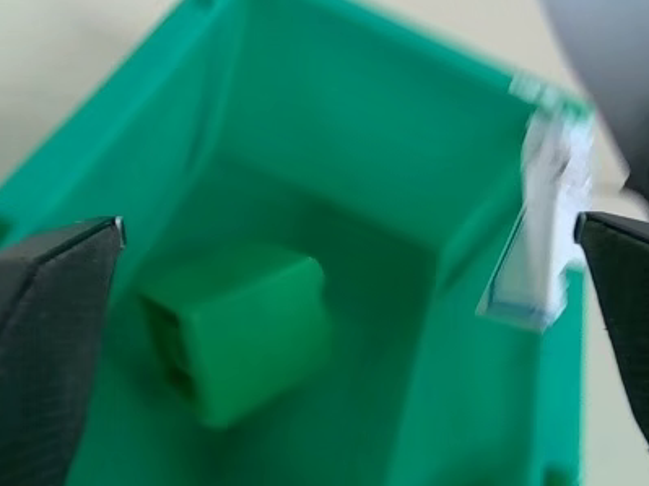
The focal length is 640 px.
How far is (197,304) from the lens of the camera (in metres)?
0.174

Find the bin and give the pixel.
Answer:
[350, 119]

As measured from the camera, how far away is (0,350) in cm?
6.2

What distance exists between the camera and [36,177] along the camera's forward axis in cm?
13.5

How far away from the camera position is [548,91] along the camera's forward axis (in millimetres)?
200

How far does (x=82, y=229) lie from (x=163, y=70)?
8.7 centimetres

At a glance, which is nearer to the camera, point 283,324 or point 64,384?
point 64,384

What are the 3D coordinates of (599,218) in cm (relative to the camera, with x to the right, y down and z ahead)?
(4.1, -0.4, 9.6)

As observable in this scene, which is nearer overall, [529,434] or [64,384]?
[64,384]

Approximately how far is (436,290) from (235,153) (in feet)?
0.309

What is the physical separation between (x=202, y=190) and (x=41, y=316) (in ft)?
0.557

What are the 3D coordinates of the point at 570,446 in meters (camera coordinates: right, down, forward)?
(0.054, 0.045, 0.145)

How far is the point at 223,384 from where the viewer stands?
0.183 meters

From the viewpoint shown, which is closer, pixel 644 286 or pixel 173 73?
pixel 644 286

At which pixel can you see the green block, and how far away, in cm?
(239, 330), 18.3 cm

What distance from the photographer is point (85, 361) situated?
88 millimetres

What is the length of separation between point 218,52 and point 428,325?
0.399ft

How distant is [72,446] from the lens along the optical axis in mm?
84

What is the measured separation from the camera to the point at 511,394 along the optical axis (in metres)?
0.160
